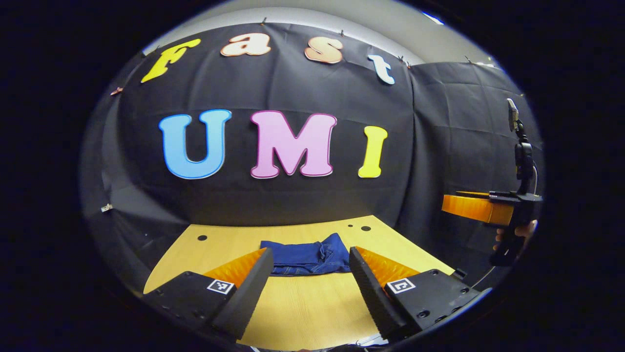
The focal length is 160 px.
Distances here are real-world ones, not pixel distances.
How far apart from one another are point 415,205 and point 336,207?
0.58 m

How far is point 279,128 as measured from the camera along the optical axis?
57.0 cm

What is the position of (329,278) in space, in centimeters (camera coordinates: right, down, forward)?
(6.0, 38.6, 43.1)

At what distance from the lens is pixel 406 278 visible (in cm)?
6.5

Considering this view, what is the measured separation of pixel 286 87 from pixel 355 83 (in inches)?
13.49

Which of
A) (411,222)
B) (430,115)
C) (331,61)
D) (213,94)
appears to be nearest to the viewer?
(213,94)

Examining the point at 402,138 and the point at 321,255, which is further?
the point at 402,138

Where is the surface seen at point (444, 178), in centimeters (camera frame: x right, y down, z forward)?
(81.6, -0.7, 71.3)

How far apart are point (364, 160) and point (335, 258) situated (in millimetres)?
535

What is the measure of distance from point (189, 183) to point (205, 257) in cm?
36.4

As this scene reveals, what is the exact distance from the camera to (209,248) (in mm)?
509

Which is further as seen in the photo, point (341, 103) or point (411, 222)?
point (411, 222)

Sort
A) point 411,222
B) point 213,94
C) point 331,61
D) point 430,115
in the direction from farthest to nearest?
point 411,222 → point 430,115 → point 331,61 → point 213,94

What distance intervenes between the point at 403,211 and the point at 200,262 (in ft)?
3.97

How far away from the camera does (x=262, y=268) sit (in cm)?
10.9

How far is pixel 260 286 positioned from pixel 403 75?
1.25 m

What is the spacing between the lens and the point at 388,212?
0.93 meters

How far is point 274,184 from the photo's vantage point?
0.65m

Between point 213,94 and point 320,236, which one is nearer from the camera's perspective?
point 213,94

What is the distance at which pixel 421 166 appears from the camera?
2.742 ft

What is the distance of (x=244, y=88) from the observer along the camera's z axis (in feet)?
1.55

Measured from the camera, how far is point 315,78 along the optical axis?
0.55 meters

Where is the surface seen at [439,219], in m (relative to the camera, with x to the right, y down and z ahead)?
(0.820, 0.297, 0.730)
